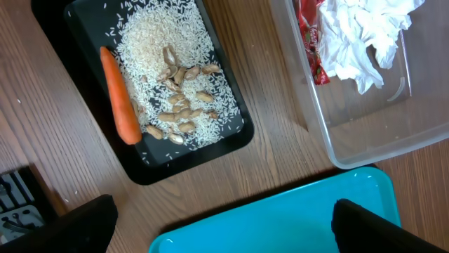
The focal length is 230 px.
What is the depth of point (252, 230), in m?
0.386
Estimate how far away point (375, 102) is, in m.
0.340
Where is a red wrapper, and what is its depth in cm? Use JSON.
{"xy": [303, 10], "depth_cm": 27.2}
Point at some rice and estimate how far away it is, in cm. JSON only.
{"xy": [164, 24], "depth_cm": 29.7}
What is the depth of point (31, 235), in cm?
6.2
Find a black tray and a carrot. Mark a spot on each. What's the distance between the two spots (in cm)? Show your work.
Black tray: pixel (80, 58), depth: about 30.2 cm
Carrot: pixel (127, 125), depth: about 30.9 cm
Difference across the image: about 10.8 cm
Depth difference = 30.9 - 30.2 = 0.7 cm
Distance = sqrt(difference across the image^2 + depth difference^2) = sqrt(10.8^2 + 0.7^2) = 10.8 cm
